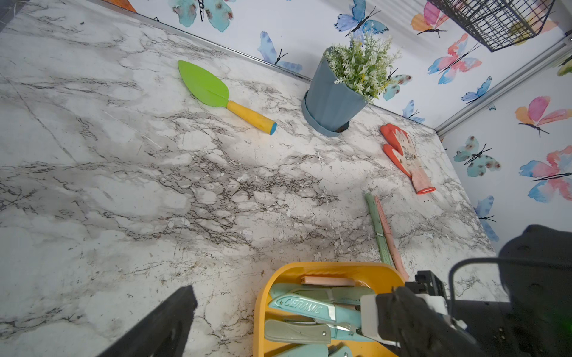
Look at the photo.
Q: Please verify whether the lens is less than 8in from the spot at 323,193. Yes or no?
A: No.
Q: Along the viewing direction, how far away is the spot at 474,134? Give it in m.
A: Approximately 0.758m.
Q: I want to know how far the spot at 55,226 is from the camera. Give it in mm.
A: Somewhere near 224mm.
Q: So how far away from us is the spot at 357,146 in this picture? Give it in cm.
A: I'd say 52.6cm.
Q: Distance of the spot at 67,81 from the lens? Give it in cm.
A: Its depth is about 29.3cm.
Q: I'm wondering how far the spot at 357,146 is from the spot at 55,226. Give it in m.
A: The distance is about 0.549m.
